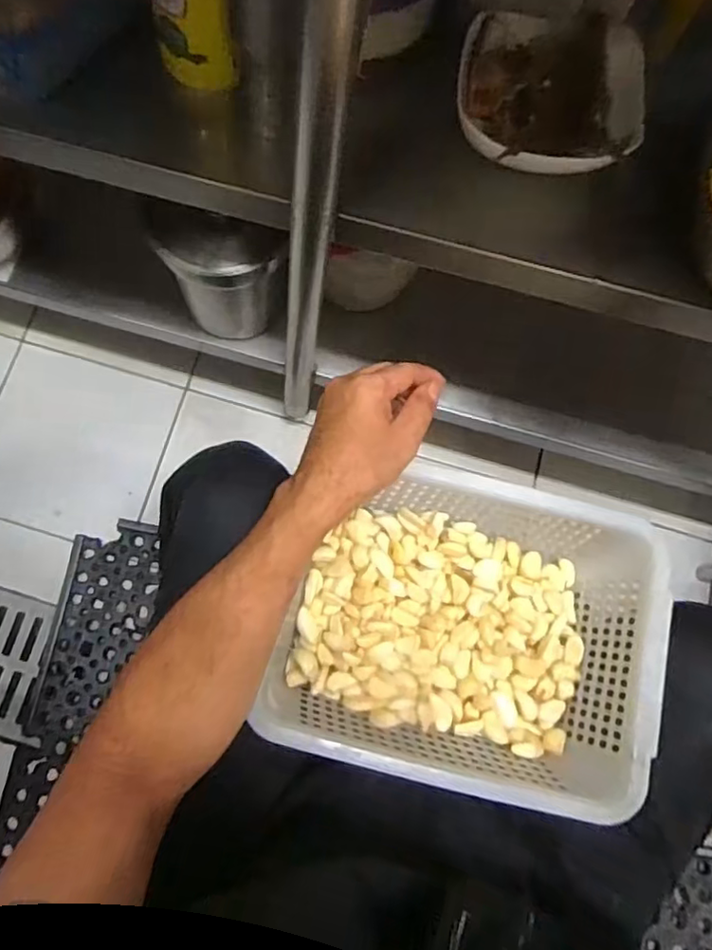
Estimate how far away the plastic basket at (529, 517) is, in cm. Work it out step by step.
Edge pixels: (289, 609), (663, 705)
True span ≈ 32.6 cm
Apparent span = √((663 − 289)² + (705 − 609)²) = 386 px
Focal length ≈ 610 px
Distance from the camera = focal length × true span ÷ apparent span = 610 × 32.6 ÷ 386 = 51.5 cm
